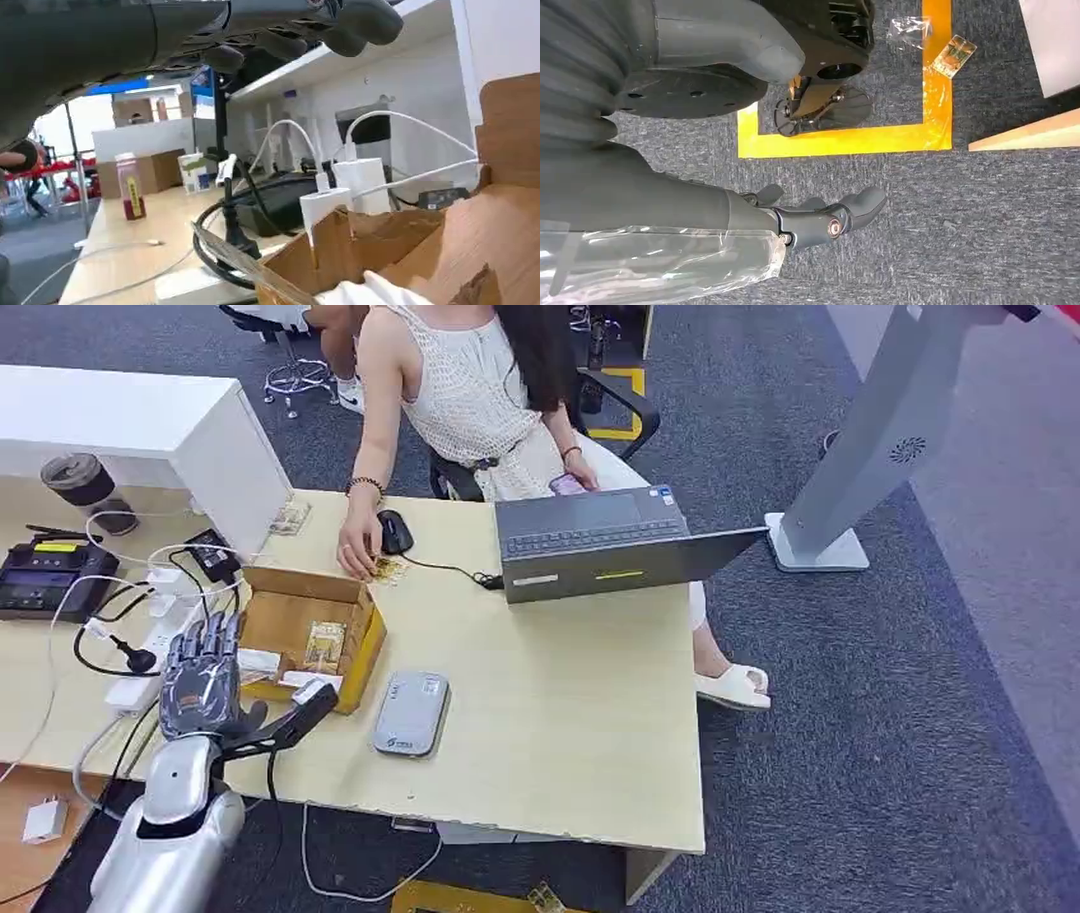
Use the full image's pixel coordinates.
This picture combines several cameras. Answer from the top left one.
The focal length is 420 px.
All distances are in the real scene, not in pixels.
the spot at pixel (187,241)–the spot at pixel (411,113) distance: 37.1 cm
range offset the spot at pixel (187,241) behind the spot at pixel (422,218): 35.5 cm
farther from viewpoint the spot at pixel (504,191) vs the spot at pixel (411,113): the spot at pixel (411,113)
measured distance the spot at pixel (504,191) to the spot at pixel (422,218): 5.3 cm
